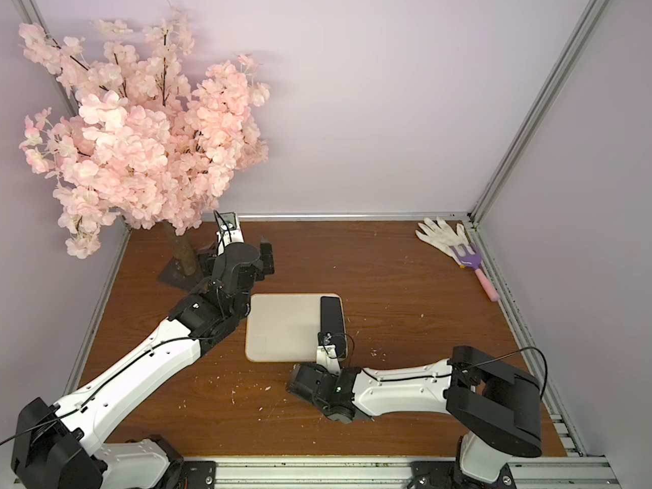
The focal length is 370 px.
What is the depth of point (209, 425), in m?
0.83
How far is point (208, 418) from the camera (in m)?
0.84
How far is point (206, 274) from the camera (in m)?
0.72
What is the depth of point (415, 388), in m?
0.52
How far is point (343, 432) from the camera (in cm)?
81.1
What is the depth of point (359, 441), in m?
0.80
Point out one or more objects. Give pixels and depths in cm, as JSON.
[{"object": "aluminium front rail", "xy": [243, 480], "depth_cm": 76.7}, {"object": "purple pink garden rake", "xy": [472, 259], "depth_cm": 111.1}, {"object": "pink cherry blossom tree", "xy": [142, 129], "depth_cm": 55.8}, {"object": "white work glove", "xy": [438, 235], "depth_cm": 117.9}]
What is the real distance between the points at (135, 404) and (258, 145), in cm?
65.0
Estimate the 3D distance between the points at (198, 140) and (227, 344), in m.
0.41
